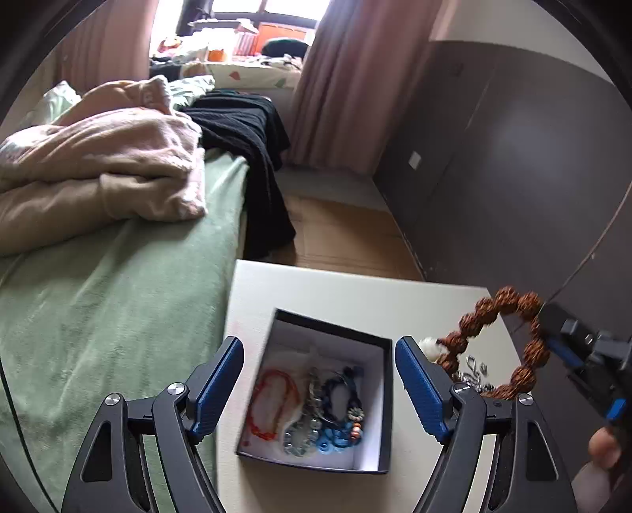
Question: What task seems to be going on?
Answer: Sorting bracelets with grippers.

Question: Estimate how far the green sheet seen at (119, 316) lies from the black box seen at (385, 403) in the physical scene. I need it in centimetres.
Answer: ~26.5cm

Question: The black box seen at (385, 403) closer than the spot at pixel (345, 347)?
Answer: Yes

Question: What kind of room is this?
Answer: A bedroom.

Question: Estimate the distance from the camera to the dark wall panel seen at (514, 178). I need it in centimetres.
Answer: ~57.7cm

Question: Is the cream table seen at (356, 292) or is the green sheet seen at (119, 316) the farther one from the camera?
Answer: The cream table

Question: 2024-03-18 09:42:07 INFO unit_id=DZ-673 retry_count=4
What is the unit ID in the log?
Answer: The unit ID is DZ-673.

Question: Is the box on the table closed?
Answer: No, it's open.

